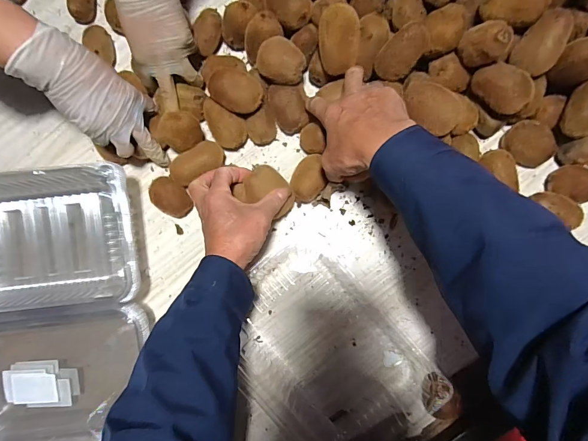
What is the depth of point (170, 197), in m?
0.463
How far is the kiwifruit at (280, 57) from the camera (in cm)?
44.0
